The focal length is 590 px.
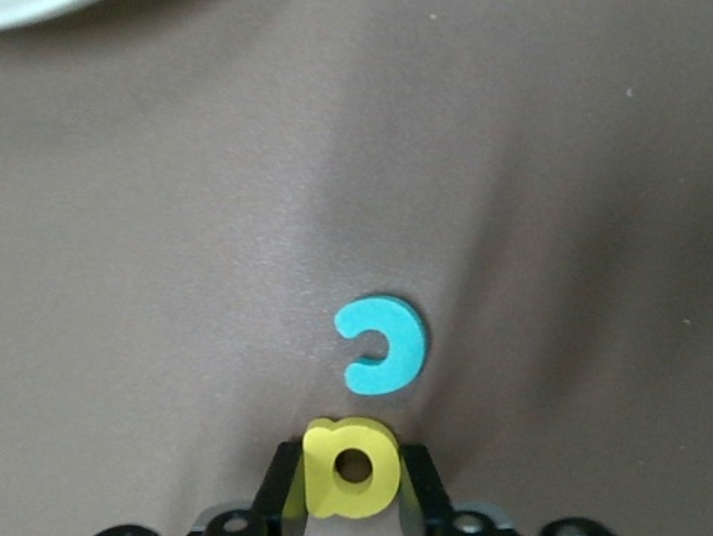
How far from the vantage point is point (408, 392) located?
156mm

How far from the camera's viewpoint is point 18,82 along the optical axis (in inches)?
6.65

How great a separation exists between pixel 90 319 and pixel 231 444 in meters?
0.053

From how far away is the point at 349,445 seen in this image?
0.154m

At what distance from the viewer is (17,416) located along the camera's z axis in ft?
0.572

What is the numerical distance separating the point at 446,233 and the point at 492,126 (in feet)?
0.098

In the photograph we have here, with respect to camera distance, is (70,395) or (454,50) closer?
(454,50)

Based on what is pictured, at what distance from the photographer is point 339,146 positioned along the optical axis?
0.511 feet

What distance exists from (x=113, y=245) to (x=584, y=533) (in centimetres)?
13.7

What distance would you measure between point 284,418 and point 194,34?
4.21 inches

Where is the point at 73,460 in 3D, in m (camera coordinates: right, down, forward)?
(-0.080, 0.055, 0.172)

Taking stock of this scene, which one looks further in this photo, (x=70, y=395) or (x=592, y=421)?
(x=70, y=395)

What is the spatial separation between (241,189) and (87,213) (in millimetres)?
45

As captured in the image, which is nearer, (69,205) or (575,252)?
(575,252)

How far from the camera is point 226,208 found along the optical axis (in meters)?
0.161

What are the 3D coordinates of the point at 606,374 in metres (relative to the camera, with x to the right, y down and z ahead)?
(0.064, 0.027, 0.148)

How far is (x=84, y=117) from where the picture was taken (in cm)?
16.7

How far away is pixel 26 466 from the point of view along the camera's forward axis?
17.5 cm

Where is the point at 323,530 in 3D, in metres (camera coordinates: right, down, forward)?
(-0.009, 0.071, 0.161)

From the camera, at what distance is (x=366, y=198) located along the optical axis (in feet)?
0.509

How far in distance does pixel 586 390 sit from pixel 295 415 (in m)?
0.077
